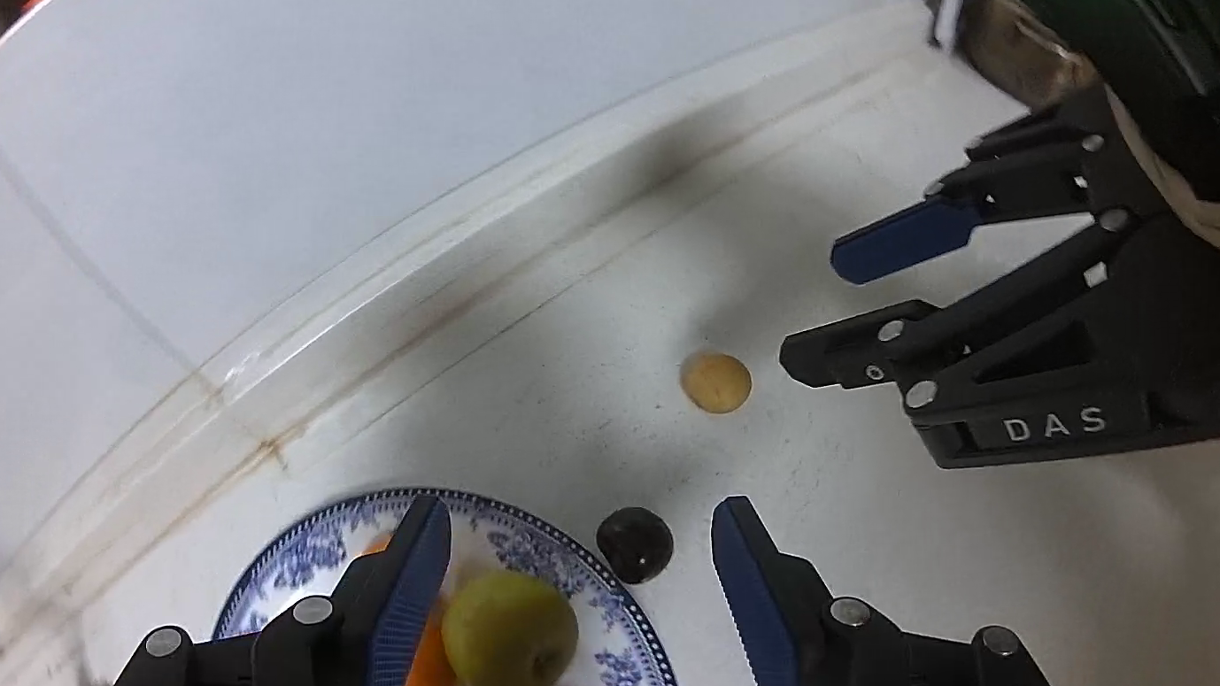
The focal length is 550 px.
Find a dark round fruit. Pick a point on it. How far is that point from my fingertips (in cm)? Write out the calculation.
Where the fingertips would meet: pixel (579, 509), depth ≈ 13.1 cm
Dark round fruit: pixel (633, 539), depth ≈ 20.0 cm
Forward = object depth - fingertip depth = 20.0 - 13.1 = 6.9 cm
Right of the fingertips ≈ 2.0 cm
Down from the fingertips ≈ 3.1 cm
Total distance = √(forward² + right² + down²) = √(6.9² + 2.0² + 3.1²) = 7.8 cm
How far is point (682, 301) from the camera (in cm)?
28.5
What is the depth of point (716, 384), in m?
0.233
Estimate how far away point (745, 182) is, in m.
0.331
